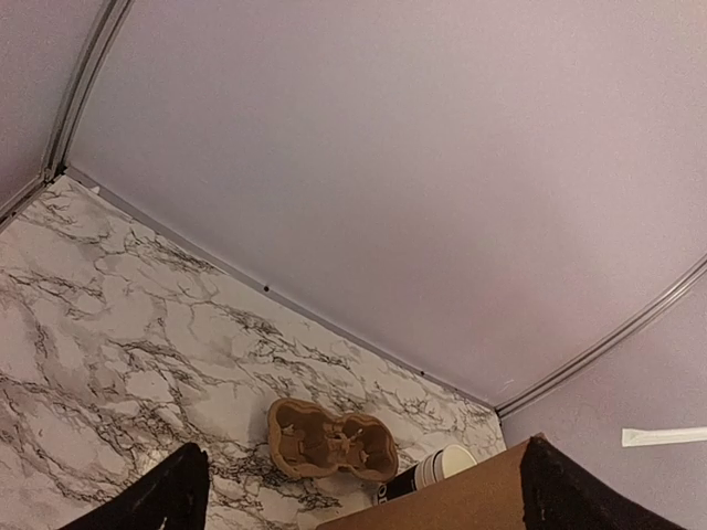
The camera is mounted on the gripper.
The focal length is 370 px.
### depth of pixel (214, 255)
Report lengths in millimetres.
595

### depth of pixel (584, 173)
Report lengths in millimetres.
546

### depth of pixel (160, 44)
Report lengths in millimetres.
388

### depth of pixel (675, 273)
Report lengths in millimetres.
708

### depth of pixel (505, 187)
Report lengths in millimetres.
559

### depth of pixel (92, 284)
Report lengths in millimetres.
387

